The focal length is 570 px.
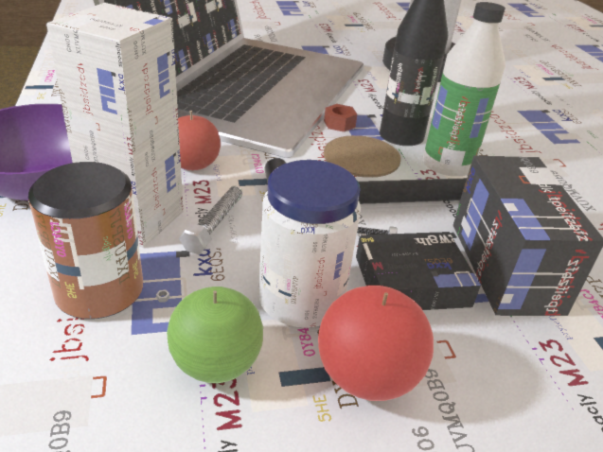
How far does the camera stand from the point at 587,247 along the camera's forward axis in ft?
1.51

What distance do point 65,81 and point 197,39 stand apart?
424 mm

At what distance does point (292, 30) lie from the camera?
41.96 inches

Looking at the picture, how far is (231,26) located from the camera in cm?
94.1

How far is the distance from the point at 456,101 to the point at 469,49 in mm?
57

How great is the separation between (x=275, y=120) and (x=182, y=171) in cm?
15.8

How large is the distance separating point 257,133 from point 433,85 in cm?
22.3

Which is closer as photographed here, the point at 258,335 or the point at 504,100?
the point at 258,335

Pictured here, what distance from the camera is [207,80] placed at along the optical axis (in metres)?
0.82

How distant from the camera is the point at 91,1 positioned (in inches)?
44.15

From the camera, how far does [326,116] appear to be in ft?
2.51

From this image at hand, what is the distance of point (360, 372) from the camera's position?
1.249 ft

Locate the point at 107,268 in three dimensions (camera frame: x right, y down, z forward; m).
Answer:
(-0.149, 0.032, 0.432)

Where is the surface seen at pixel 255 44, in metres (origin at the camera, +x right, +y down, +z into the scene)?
(-0.079, -0.307, 0.958)

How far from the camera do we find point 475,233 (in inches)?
21.49

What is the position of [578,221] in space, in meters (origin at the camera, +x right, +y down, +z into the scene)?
(0.228, -0.004, 0.475)

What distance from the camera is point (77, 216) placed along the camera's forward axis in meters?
0.40

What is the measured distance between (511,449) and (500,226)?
183 mm

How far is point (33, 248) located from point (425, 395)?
371mm
